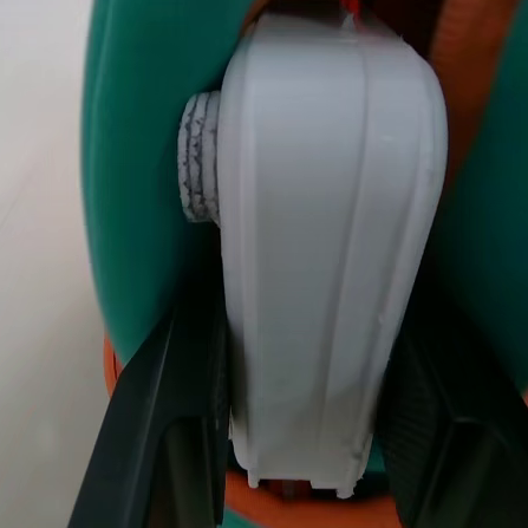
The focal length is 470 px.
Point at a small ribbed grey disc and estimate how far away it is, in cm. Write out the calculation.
Location: (201, 160)
Edge pixels: (198, 95), (198, 222)
Apparent size = 222 - 95 = 127 px
Actual size ≈ 1.7 cm
Distance from the camera = focal length * actual size / apparent size = 470 * 1.7 / 127 = 6.3 cm
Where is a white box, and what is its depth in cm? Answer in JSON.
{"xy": [328, 258], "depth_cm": 5.7}
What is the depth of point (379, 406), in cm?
7.1
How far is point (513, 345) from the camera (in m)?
0.069
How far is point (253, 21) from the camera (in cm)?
6.3
